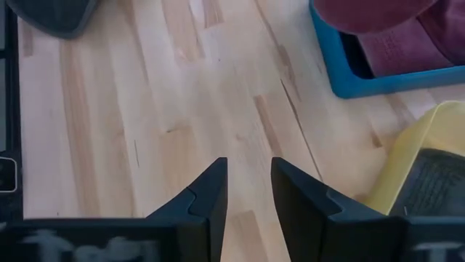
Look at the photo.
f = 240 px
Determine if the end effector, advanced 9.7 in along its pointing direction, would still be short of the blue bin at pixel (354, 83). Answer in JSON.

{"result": false}

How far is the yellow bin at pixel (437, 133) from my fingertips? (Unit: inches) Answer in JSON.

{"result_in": 11.6}

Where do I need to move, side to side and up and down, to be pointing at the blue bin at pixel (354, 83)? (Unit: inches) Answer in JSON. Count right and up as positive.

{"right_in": 5.0, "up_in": 0.5}

